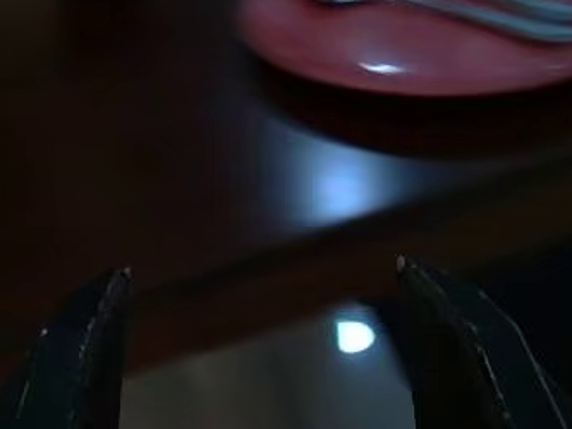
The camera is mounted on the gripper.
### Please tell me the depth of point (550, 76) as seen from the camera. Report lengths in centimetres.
30.2 centimetres

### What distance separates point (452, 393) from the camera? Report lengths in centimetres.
8.7 centimetres

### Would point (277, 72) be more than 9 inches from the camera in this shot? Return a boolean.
true

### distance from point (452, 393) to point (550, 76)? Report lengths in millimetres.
245 millimetres

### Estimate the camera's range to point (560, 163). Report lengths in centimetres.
28.5 centimetres

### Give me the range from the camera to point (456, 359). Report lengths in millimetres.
87 millimetres

